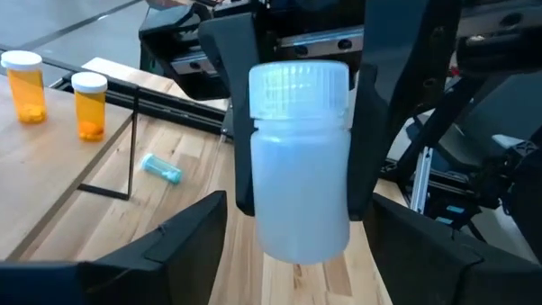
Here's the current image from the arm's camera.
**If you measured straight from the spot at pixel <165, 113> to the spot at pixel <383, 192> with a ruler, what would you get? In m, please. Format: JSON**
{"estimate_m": 0.488}

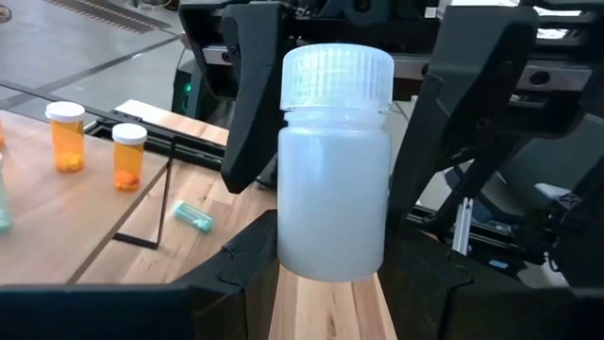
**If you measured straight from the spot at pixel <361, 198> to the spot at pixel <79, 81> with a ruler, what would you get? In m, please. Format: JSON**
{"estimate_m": 3.002}

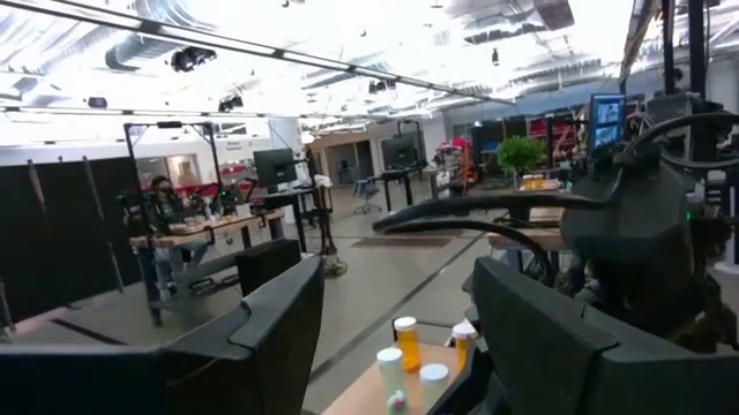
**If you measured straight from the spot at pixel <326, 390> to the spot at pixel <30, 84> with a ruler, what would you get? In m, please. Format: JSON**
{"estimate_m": 4.985}

